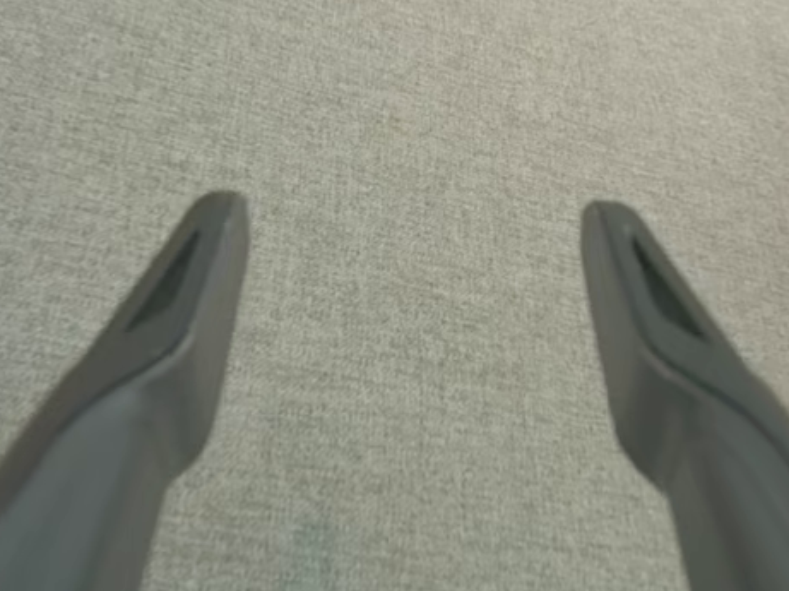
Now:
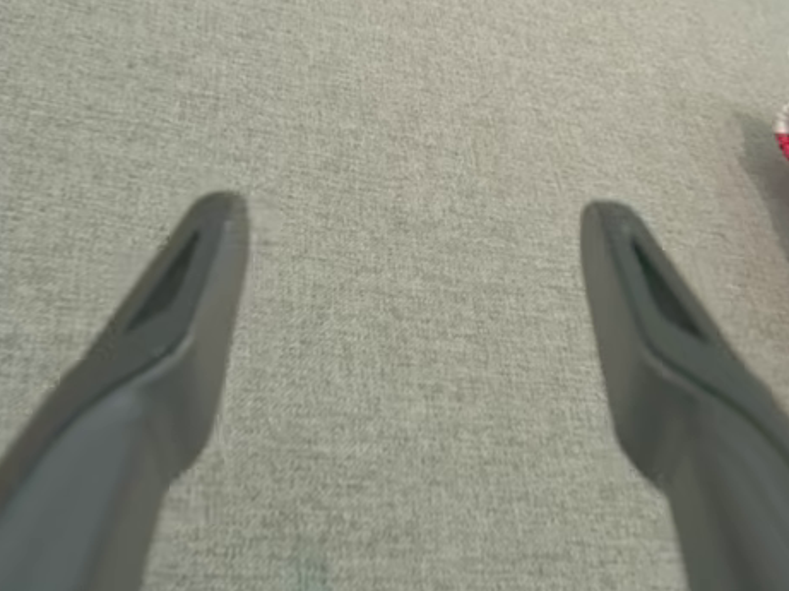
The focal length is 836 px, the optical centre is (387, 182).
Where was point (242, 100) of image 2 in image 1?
out of view
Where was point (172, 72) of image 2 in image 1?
out of view
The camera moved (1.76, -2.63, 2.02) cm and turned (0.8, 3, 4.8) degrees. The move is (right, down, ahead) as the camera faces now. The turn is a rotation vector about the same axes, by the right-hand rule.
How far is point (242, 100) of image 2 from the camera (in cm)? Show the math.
Same point in image 1: out of view, so can't triangulate
Depth: about 21.6 cm
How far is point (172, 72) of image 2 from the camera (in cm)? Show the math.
Same point in image 1: out of view, so can't triangulate
Depth: about 21.3 cm
